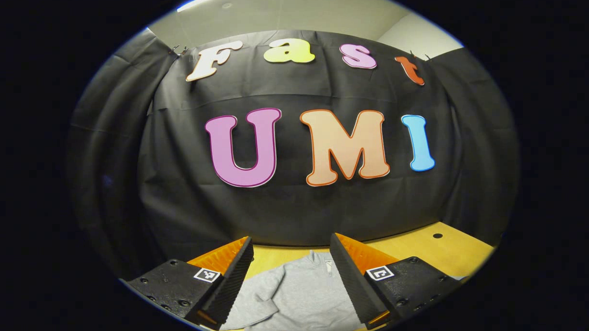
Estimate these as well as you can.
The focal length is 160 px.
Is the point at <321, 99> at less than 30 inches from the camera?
yes

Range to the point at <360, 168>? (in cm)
approx. 53.1 centimetres

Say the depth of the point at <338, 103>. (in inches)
approx. 22.5 inches

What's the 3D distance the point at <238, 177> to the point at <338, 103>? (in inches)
approx. 20.2 inches

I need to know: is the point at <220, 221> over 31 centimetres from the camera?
yes

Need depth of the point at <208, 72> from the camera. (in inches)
approx. 21.1 inches

